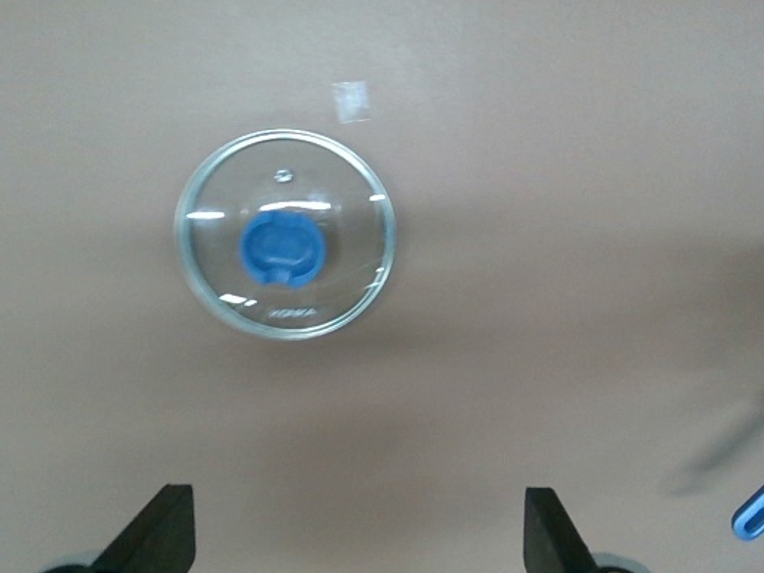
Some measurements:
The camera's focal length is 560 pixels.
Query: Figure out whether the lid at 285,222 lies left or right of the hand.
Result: Left
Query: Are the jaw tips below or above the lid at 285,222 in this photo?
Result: Below
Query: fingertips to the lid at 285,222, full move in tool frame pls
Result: 0.075 metres to the left, 0.087 metres up and 0.270 metres forward
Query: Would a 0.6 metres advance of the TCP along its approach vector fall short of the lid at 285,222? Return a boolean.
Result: False
